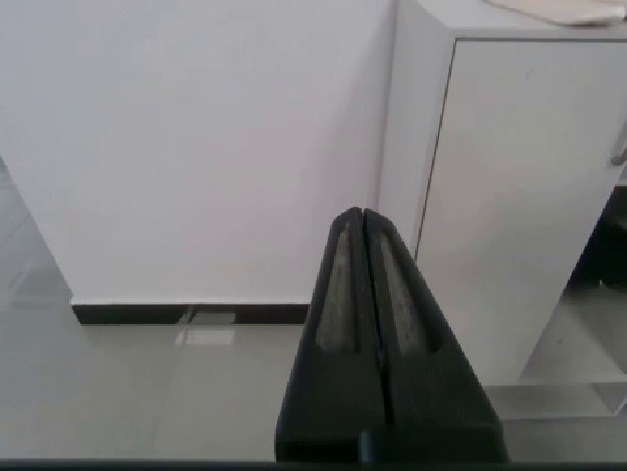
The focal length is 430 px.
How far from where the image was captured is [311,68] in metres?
0.512

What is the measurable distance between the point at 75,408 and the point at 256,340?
0.277m

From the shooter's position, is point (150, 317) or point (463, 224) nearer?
point (463, 224)

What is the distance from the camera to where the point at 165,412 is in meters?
0.618

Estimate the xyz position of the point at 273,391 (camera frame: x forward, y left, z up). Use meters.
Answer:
(0.652, 0.060, -0.240)

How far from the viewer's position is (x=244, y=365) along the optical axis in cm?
68.0

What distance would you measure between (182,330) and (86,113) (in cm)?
36.9

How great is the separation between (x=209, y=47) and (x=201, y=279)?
0.355 metres

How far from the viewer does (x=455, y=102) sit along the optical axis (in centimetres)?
34.7

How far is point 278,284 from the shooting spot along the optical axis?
2.316 feet

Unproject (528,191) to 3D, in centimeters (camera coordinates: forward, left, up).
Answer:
(39.0, -20.1, 4.1)

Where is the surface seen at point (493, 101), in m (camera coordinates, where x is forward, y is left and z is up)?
(0.346, -0.148, 0.110)

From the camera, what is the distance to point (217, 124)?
54.4 centimetres

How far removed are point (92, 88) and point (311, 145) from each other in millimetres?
275

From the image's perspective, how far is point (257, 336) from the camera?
72.2 cm

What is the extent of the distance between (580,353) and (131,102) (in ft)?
2.301

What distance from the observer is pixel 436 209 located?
0.399 metres

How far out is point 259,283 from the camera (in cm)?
70.3

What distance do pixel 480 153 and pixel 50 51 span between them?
0.491 metres

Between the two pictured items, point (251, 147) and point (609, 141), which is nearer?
point (609, 141)
